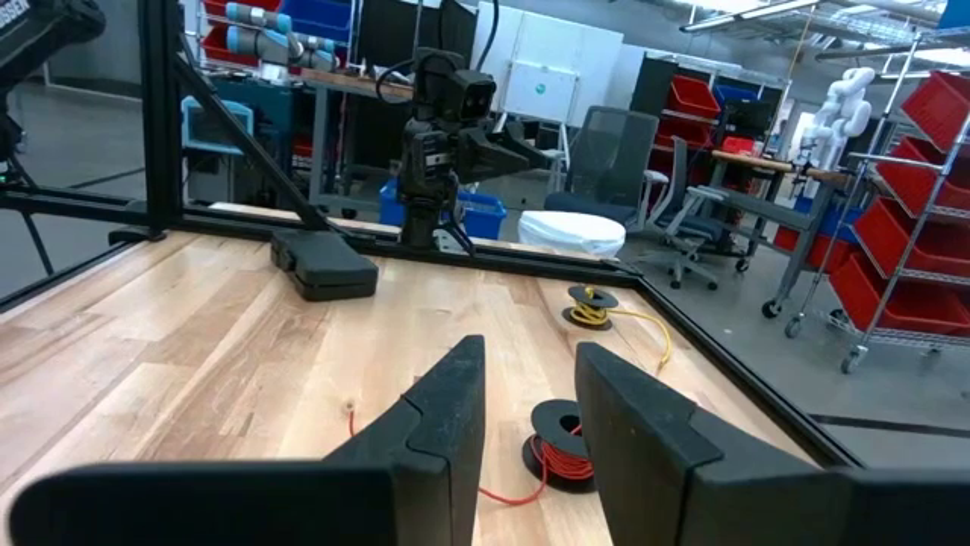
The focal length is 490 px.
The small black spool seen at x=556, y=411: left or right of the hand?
Right, I think.
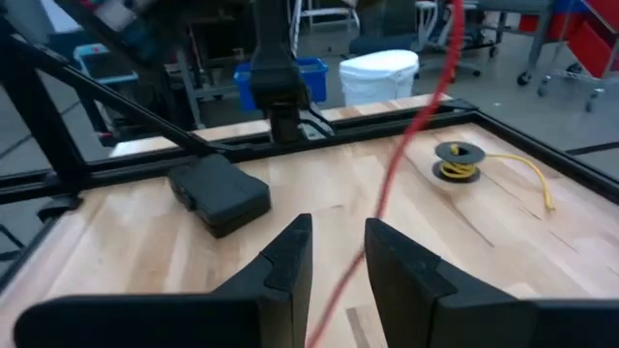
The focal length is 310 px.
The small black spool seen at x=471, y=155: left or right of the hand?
Right, I think.
